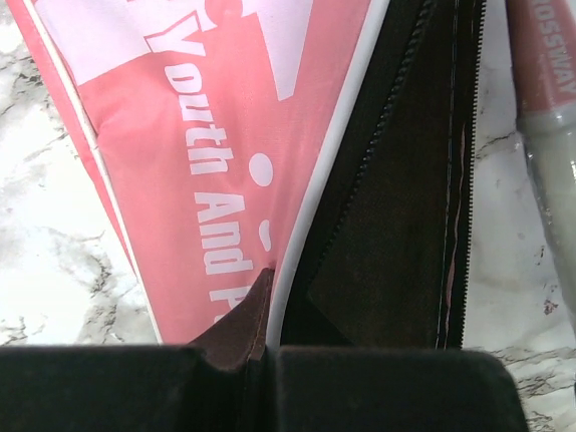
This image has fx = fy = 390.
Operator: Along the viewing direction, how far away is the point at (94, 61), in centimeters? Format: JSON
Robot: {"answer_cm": 15.6}
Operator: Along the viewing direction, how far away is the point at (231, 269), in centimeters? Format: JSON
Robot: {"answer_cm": 17.0}
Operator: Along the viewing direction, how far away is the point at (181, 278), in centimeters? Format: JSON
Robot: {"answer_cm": 17.4}
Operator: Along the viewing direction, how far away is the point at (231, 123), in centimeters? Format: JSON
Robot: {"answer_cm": 15.6}
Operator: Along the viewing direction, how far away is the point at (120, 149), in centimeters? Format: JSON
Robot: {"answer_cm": 16.3}
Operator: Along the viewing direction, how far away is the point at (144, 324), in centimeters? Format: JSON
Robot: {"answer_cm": 19.4}
